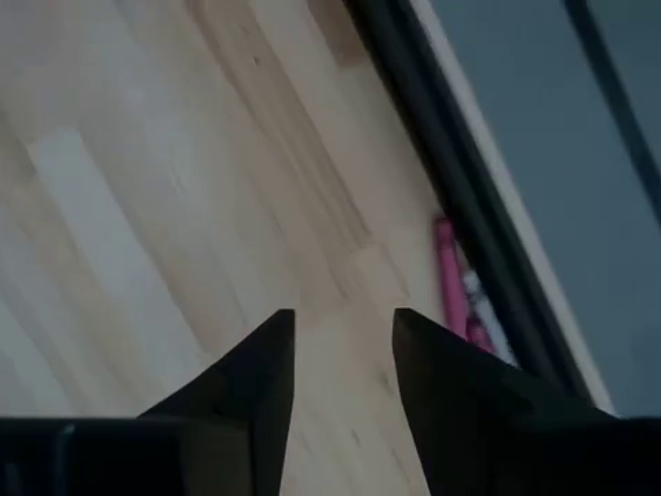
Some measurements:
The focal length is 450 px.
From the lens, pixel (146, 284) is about 7.4 in away.
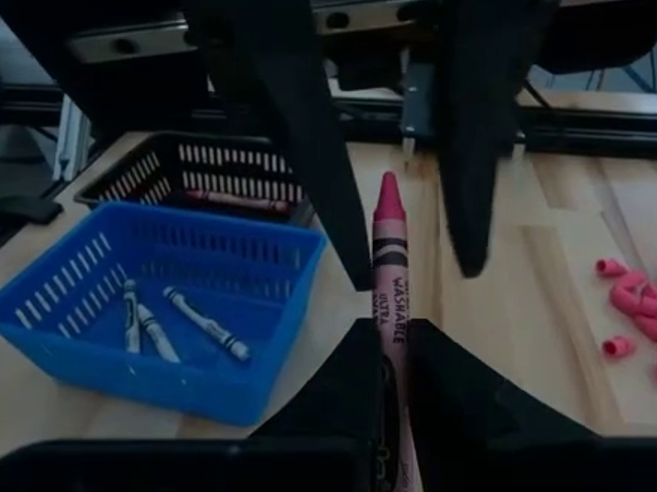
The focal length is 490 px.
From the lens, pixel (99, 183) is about 13.8 in away.
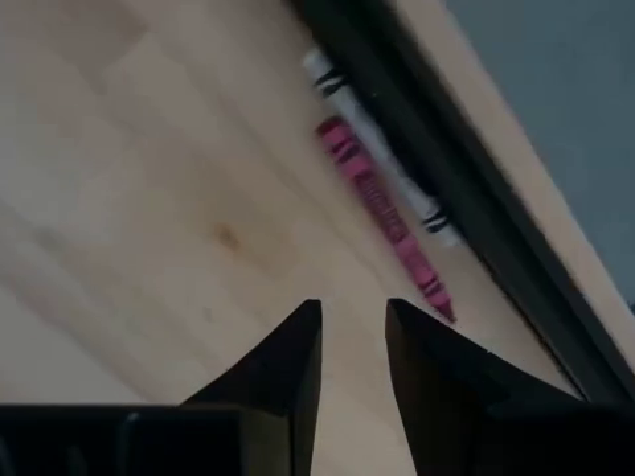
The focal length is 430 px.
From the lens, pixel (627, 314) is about 7.5 in away.
